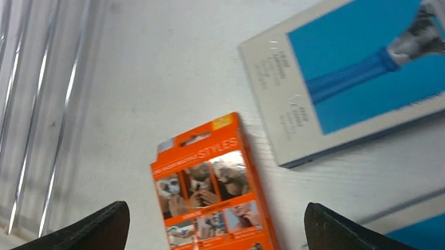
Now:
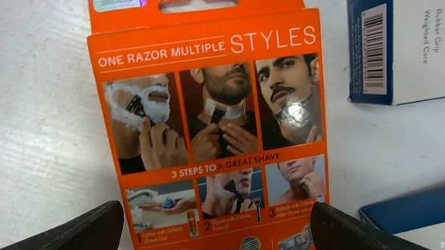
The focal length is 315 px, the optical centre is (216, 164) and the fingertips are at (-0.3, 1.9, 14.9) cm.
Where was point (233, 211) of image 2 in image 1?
[212, 235]
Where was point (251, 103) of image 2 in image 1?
[212, 179]
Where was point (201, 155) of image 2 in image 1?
[193, 207]
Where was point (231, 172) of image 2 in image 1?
[207, 214]
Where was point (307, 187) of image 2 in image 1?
[248, 220]
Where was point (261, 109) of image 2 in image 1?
[217, 181]
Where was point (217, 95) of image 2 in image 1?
[196, 178]
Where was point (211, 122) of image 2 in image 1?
[195, 190]
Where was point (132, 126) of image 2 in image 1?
[166, 197]
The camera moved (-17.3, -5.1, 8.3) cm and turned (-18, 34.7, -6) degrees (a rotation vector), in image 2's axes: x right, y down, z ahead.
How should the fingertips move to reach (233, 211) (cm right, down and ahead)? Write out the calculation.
In image 1: (212, 235)
Lens distortion: small
Corrected for the turn = (212, 235) rotated by (18, -34.7, 6) degrees = (-11, 123)
Disparity in x = -11 - 233 = -244 px
Pixels from centre = -11 - 216 = -227 px
Depth = (focal length * move right - pixels from centre * move ahead) / disparity = (315 * (-17.3) - (-227) * 8.3) / (-244) = (-5449.5 - (-1884.1)) / (-244) = -3565.4 / (-244) = 14.6 cm
Right of the camera = (x - centre x) * depth / focal length = (233 - 216) * 14.6 / 315 = 0.8 cm
Down from the camera = (y - centre y) * depth / focal length = (211 - 164) * 14.6 / 315 = 2.2 cm
From the fingertips = (right, down, depth) - fingertips = (0.8, 2.2, 14.6) - (-0.3, 1.9, 14.9) = (1.1, 0.3, -0.3) cm
Would the fingertips close on that exact spot? yes
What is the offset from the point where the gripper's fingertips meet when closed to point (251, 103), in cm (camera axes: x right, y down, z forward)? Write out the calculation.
In image 1: (212, 179)
Lens distortion: small
Corrected for the turn = (212, 179) rotated by (18, -34.7, 6) degrees = (-11, 53)
Disparity in x = -11 - 251 = -262 px
Pixels from centre = -11 - 216 = -227 px
Depth = (focal length * move right - pixels from centre * move ahead) / disparity = (315 * (-17.3) - (-227) * 8.3) / (-262) = (-5449.5 - (-1884.1)) / (-262) = -3565.4 / (-262) = 13.6 cm
Right of the camera = (x - centre x) * depth / focal length = (251 - 216) * 13.6 / 315 = 1.5 cm
Down from the camera = (y - centre y) * depth / focal length = (103 - 164) * 13.6 / 315 = -2.6 cm
From the fingertips = (right, down, depth) - fingertips = (1.5, -2.6, 13.6) - (-0.3, 1.9, 14.9) = (1.8, -4.5, -1.3) cm
Would the fingertips close on that exact spot? no
